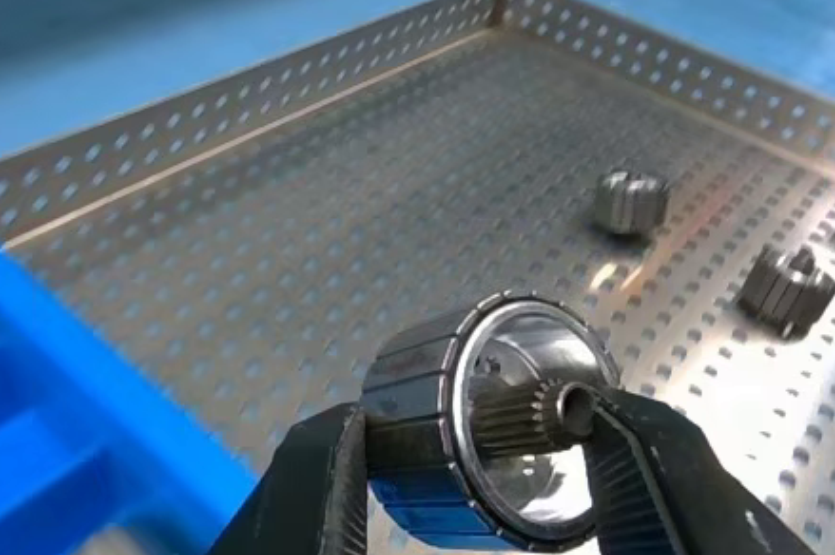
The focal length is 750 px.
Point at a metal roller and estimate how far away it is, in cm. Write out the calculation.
Pixel: (788, 291)
Edge pixels: (766, 323), (811, 251)
Span in pixels = √((811 − 766)² + (323 − 251)²) = 85 px
True span ≈ 3.6 cm
Depth = focal length × true span ÷ span in pixels = 750 × 3.6 ÷ 85 = 31.8 cm
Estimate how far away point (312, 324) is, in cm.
30.4
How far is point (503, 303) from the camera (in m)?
0.10
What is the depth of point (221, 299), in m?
0.31
